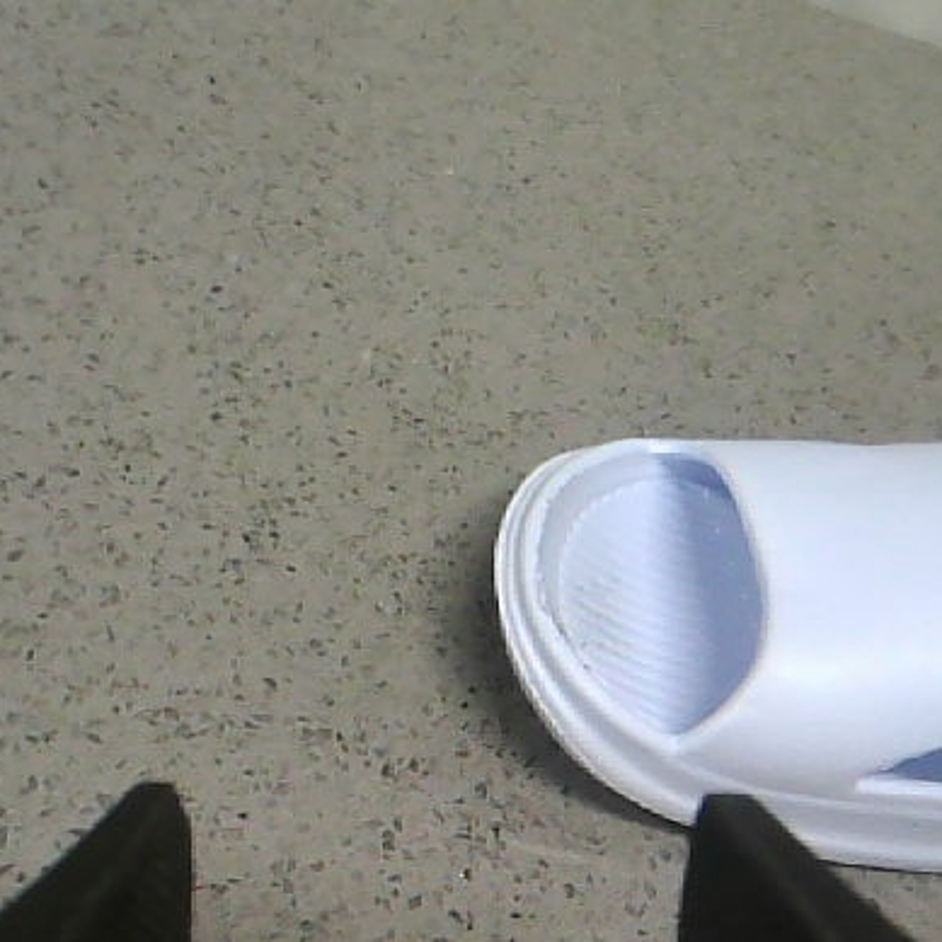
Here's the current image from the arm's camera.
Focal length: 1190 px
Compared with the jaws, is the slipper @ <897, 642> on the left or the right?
Right.

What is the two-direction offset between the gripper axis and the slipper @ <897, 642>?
Shift 88 mm to the right and 29 mm down.

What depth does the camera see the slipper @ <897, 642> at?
Roughly 231 mm from the viewpoint.

